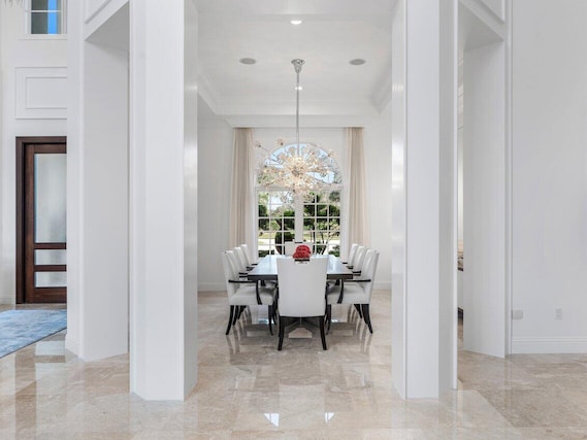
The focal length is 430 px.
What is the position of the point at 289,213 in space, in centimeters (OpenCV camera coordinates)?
(-8, -12, 788)

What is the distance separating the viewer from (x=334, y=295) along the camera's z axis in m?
4.56

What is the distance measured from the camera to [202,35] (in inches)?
195

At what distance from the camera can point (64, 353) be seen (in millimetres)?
3818

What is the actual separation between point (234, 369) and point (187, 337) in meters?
0.71

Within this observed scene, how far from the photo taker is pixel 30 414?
8.48 ft

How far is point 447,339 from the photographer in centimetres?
297

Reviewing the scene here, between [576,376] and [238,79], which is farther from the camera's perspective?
[238,79]

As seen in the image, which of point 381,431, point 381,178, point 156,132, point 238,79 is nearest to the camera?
point 381,431

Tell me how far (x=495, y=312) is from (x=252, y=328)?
2513 mm

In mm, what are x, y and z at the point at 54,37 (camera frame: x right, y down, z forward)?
(-3471, -2648, 6142)

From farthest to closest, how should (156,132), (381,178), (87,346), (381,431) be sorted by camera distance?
(381,178)
(87,346)
(156,132)
(381,431)

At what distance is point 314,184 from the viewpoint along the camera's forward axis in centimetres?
601

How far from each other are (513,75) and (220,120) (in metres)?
5.04

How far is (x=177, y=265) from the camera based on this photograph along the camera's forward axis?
284 cm

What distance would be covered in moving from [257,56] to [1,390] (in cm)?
455

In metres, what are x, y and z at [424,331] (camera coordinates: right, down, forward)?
(0.88, 0.75, 2.87)

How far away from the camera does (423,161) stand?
2.88 metres

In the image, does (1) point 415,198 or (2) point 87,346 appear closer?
(1) point 415,198

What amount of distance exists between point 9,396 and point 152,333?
1.06m

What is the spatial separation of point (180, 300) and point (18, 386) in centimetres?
139

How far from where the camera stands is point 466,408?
2.70m

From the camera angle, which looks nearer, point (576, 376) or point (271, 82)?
point (576, 376)
